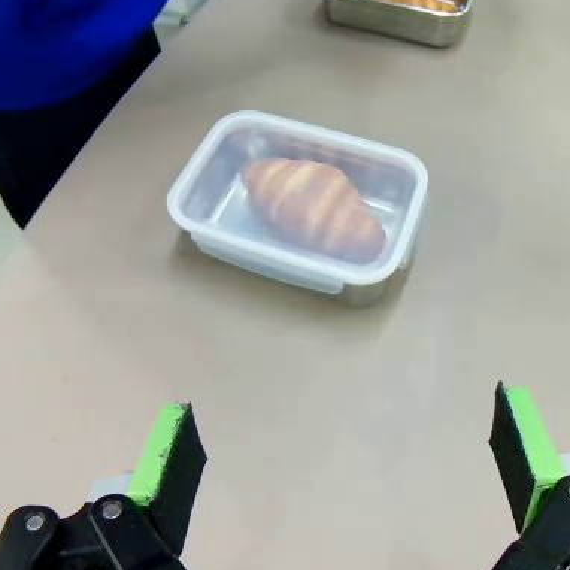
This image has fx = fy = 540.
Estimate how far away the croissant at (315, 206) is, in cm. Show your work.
True size ≈ 7.1 cm
Edge pixels: (286, 236), (346, 176)
Apparent size = sqrt((346 - 286)^2 + (236 - 176)^2) = 85 px
Depth = focal length * true size / apparent size = 540 * 7.1 / 85 = 45.1 cm
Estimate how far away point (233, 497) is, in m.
0.350
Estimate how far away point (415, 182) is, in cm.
43.3
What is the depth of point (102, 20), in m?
0.508
